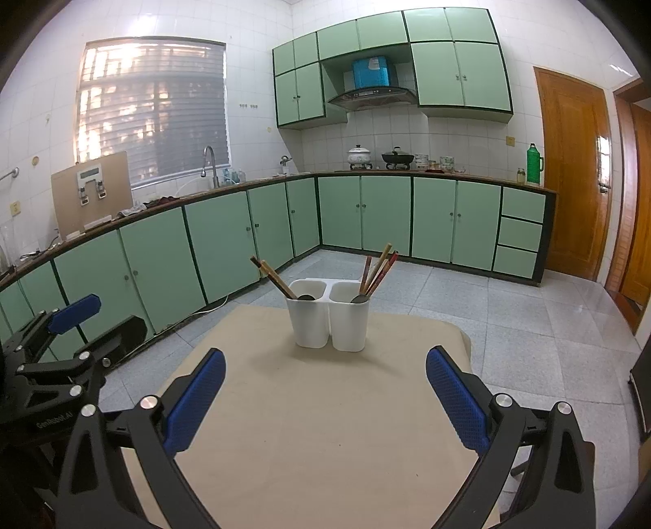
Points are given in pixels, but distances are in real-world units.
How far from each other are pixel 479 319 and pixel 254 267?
1.61 meters

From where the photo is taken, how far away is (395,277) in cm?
188.8

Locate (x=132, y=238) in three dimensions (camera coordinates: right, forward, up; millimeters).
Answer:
(-1059, 1056, 211)

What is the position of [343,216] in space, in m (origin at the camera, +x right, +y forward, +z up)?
(0.172, 2.329, 0.576)

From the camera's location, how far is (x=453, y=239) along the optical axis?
5.975 feet

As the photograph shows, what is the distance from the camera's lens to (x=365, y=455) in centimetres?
27.3

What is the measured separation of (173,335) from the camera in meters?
1.34

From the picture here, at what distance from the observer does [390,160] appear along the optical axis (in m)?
2.04

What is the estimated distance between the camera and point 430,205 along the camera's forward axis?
1.82 metres

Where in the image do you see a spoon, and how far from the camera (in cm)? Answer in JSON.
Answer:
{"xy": [359, 298], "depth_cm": 41.3}

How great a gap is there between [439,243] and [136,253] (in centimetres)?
216.1

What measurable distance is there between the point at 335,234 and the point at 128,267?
6.155 feet

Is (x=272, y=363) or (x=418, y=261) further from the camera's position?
(x=418, y=261)

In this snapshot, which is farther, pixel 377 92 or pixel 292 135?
pixel 292 135

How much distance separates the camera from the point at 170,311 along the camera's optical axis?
1.34 metres

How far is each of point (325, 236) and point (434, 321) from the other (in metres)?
2.10

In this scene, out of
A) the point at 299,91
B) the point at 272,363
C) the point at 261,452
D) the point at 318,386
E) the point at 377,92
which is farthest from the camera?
the point at 299,91

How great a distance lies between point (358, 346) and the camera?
1.538ft
